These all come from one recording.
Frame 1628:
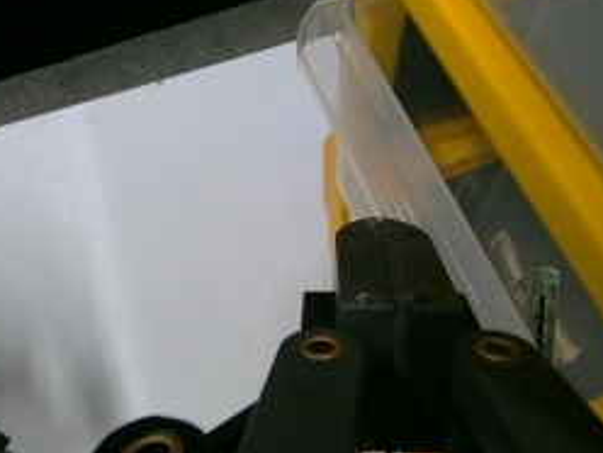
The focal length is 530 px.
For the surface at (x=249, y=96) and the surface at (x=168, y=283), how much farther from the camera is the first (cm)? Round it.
6
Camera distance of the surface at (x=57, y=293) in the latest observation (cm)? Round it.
32
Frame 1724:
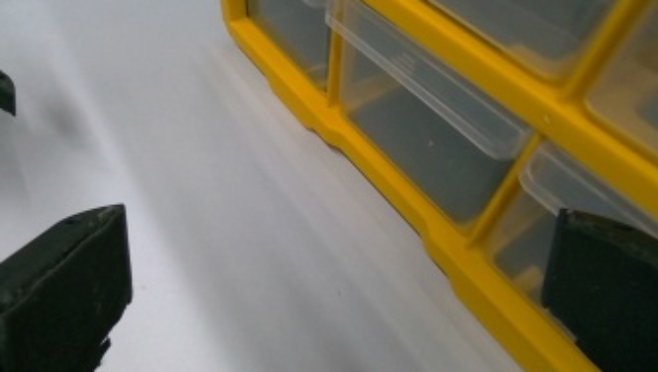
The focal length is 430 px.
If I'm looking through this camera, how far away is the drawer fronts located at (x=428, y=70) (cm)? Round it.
18
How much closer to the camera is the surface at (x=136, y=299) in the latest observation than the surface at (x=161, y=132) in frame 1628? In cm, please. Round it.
14
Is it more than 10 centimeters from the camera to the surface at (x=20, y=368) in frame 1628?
Yes
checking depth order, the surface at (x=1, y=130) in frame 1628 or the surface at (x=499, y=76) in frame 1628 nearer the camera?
surface at (x=499, y=76) in frame 1628
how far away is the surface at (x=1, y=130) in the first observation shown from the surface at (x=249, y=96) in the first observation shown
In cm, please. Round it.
17
